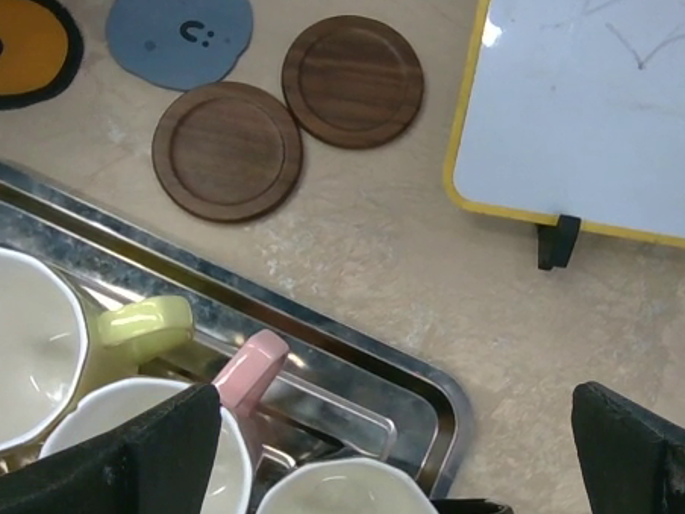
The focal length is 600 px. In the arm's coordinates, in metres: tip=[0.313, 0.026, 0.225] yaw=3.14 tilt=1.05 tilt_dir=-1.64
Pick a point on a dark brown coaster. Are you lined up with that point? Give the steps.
Dark brown coaster: pixel (350, 72)
Spot straight below the gripper: (357, 409)
Offset right in the picture ≈ -0.005 m
Offset up in the picture ≈ 0.213 m
Picture right, in the arm's axes = (cos(yaw), sin(yaw)) = (cos(3.14), sin(3.14)) = (-1.000, 0.002)
Picture up, in the arm's axes = (-sin(yaw), cos(yaw)) = (-0.002, -1.000)
Move = offset right × picture right + offset up × picture up = -0.005 × (-1.000, 0.002) + 0.213 × (-0.002, -1.000) = (0.005, -0.213) m
New position = tip + move = (0.313, 0.026) + (0.005, -0.213) = (0.318, -0.187) m
Length of the move = √(0.005² + (-0.213)²) = 0.213 m
Lined up (within 0.02 m)? 0.213 ≥ 0.02, so no
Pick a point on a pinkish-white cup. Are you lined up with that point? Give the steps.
Pinkish-white cup: pixel (243, 382)
Spot straight below the gripper: (357, 409)
Offset right in the picture ≈ -0.053 m
Offset up in the picture ≈ 0.009 m
Picture right, in the arm's axes = (cos(yaw), sin(yaw)) = (cos(3.14), sin(3.14)) = (-1.000, 0.002)
Picture up, in the arm's axes = (-sin(yaw), cos(yaw)) = (-0.002, -1.000)
Move = offset right × picture right + offset up × picture up = -0.053 × (-1.000, 0.002) + 0.009 × (-0.002, -1.000) = (0.053, -0.009) m
New position = tip + move = (0.313, 0.026) + (0.053, -0.009) = (0.366, 0.017) m
Length of the move = √(0.053² + (-0.009)²) = 0.054 m
Lined up (within 0.02 m)? 0.054 ≥ 0.02, so no
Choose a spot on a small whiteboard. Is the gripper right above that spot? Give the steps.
Small whiteboard: pixel (678, 102)
Spot straight below the gripper: (357, 409)
Offset right in the picture ≈ 0.176 m
Offset up in the picture ≈ 0.168 m
Picture right, in the arm's axes = (cos(yaw), sin(yaw)) = (cos(3.14), sin(3.14)) = (-1.000, 0.002)
Picture up, in the arm's axes = (-sin(yaw), cos(yaw)) = (-0.002, -1.000)
Move = offset right × picture right + offset up × picture up = 0.176 × (-1.000, 0.002) + 0.168 × (-0.002, -1.000) = (-0.176, -0.168) m
New position = tip + move = (0.313, 0.026) + (-0.176, -0.168) = (0.137, -0.142) m
Length of the move = √((-0.176)² + (-0.168)²) = 0.243 m
Lined up (within 0.02 m)? 0.243 ≥ 0.02, so no
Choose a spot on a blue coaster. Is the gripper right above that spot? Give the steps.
Blue coaster: pixel (179, 23)
Spot straight below the gripper: (357, 409)
Offset right in the picture ≈ -0.113 m
Offset up in the picture ≈ 0.242 m
Picture right, in the arm's axes = (cos(yaw), sin(yaw)) = (cos(3.14), sin(3.14)) = (-1.000, 0.002)
Picture up, in the arm's axes = (-sin(yaw), cos(yaw)) = (-0.002, -1.000)
Move = offset right × picture right + offset up × picture up = -0.113 × (-1.000, 0.002) + 0.242 × (-0.002, -1.000) = (0.113, -0.242) m
New position = tip + move = (0.313, 0.026) + (0.113, -0.242) = (0.426, -0.216) m
Length of the move = √(0.113² + (-0.242)²) = 0.267 m
Lined up (within 0.02 m)? 0.267 ≥ 0.02, so no
